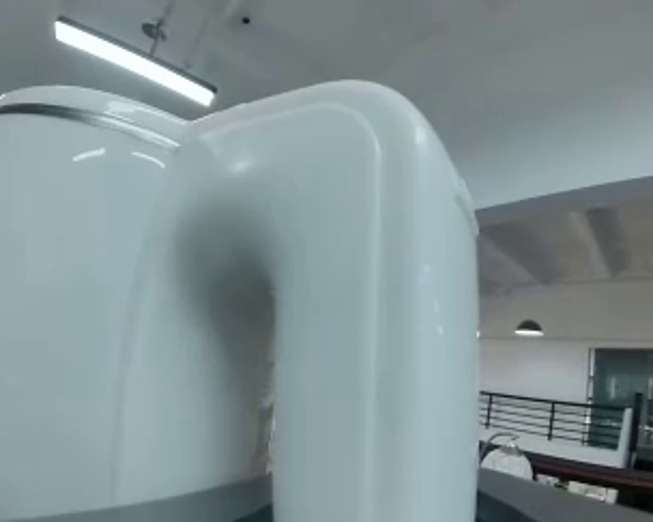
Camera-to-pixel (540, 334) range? approximately 17.2 feet
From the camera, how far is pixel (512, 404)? approximately 19.0 feet
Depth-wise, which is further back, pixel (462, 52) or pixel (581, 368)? pixel (581, 368)
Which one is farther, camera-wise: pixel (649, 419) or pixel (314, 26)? pixel (649, 419)
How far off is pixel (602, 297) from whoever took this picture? approximately 16.0 feet
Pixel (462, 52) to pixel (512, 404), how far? approximately 21.9 feet
